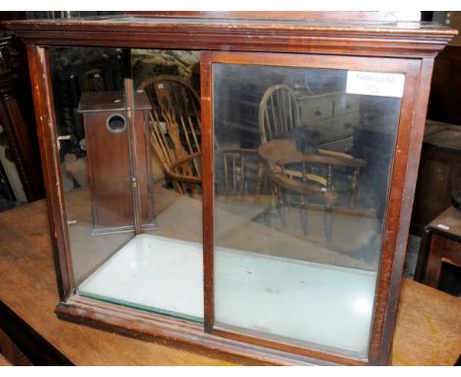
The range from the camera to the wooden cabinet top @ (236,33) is one hundred forty-five centimetres.
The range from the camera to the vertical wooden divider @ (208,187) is one hundred sixty-one centimetres.
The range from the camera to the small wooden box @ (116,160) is two hundred eight centimetres.
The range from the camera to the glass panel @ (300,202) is one hundred seventy-two centimetres.
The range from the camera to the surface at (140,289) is one hundred ninety-two centimetres.
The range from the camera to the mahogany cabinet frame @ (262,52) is one hundred forty-seven centimetres.
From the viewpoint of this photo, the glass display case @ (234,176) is one hundred sixty-three centimetres away.
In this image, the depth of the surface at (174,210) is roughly two hundred nineteen centimetres.
